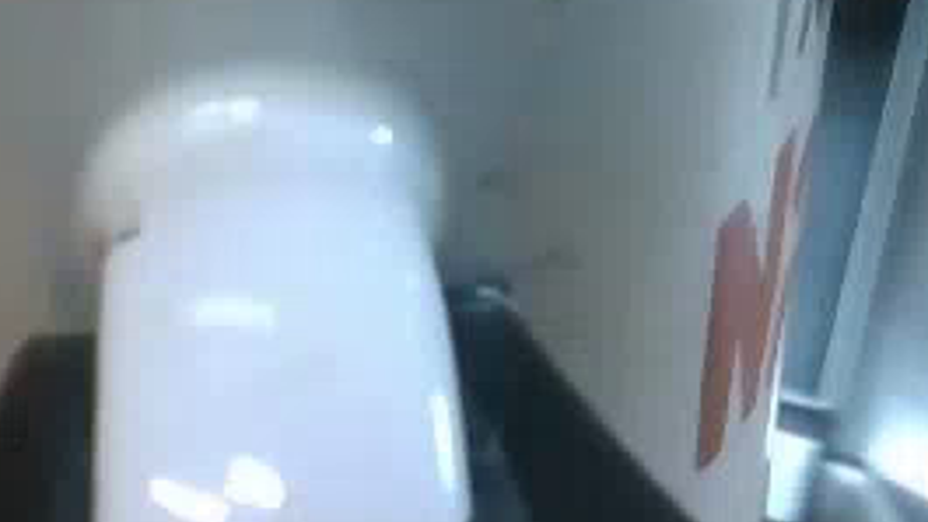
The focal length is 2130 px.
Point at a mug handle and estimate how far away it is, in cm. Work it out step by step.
Position in the image: (278, 401)
Edges: (97, 447), (460, 423)
Apparent span = √((460 - 97)² + (447 - 423)²) = 364 px
Physical span ≈ 1.6 cm
Distance = focal length · physical span / apparent span = 2130 · 1.6 / 364 = 9.4 cm
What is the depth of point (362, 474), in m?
0.092
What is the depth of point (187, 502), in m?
0.091
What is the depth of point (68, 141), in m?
0.115
